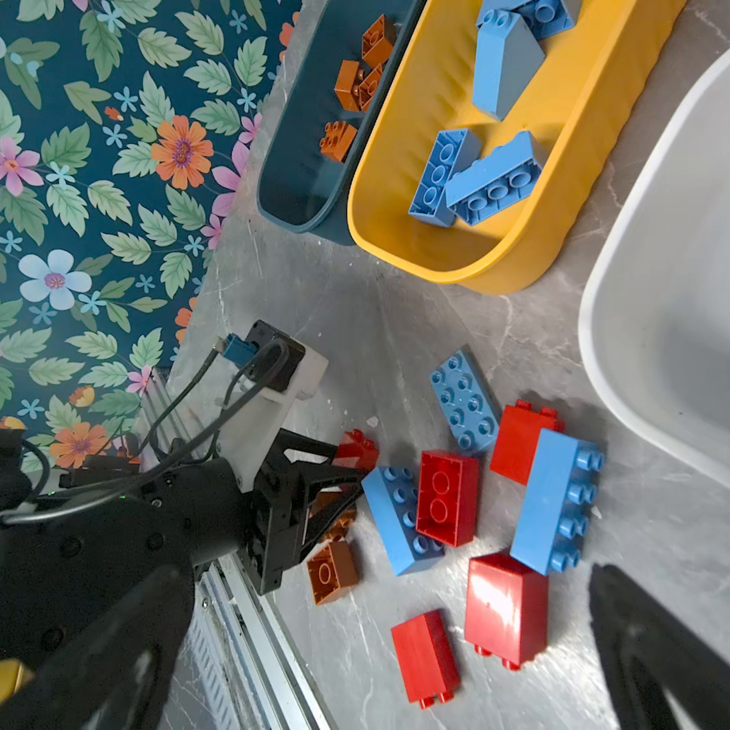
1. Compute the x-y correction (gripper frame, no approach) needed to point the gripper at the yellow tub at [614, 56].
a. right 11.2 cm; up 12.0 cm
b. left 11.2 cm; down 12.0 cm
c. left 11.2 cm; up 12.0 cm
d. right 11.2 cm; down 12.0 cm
a. right 11.2 cm; up 12.0 cm
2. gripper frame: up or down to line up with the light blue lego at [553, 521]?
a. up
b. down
b. down
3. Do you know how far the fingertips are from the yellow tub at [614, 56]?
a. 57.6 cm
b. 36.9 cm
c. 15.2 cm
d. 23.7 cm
d. 23.7 cm
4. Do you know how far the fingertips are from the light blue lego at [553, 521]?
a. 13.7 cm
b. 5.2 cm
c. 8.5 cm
a. 13.7 cm
